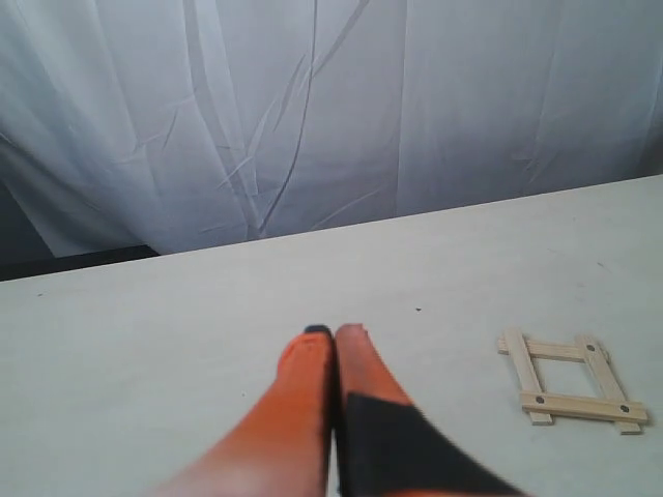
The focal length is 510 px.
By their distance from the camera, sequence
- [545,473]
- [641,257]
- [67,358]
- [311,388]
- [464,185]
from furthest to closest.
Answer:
[464,185], [641,257], [67,358], [545,473], [311,388]

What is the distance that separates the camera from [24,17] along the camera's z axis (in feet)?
2.091

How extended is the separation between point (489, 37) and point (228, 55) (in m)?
0.382

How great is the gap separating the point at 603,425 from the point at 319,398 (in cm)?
49.2

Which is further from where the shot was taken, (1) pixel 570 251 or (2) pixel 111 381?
(1) pixel 570 251

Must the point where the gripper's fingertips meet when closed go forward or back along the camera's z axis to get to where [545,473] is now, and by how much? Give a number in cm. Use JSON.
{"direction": "forward", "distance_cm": 31.7}

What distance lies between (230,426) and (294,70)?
1.592 feet

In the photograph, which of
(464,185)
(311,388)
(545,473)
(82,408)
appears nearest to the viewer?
(311,388)

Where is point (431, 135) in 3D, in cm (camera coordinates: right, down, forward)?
(16.8, -15.0, 84.5)

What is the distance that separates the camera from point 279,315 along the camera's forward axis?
23.62 inches

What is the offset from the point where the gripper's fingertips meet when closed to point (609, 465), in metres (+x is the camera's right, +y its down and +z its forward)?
(0.238, 0.174, 0.322)

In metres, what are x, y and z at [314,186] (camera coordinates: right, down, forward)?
(-0.026, -0.066, 0.863)

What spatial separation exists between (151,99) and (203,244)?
0.893 feet

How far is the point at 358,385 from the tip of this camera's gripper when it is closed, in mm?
32

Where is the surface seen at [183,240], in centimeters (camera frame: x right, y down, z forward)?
(-25.2, 2.6, 88.4)

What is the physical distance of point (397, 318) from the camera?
59.3 centimetres

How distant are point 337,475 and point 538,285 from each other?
35.5cm

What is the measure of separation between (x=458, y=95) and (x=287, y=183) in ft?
1.012

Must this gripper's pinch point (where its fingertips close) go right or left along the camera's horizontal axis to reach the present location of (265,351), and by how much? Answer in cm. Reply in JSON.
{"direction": "left", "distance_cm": 7.1}

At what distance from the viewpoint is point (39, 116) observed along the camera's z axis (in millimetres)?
745

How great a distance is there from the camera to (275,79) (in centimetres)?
73.7

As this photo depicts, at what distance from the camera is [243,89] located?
2.425 feet

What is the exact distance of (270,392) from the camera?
8.6cm

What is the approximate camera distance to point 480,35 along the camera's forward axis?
2.478ft

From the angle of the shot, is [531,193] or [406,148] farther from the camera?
[531,193]

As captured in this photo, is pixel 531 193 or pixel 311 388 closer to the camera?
pixel 311 388

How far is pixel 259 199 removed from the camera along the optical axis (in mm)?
856
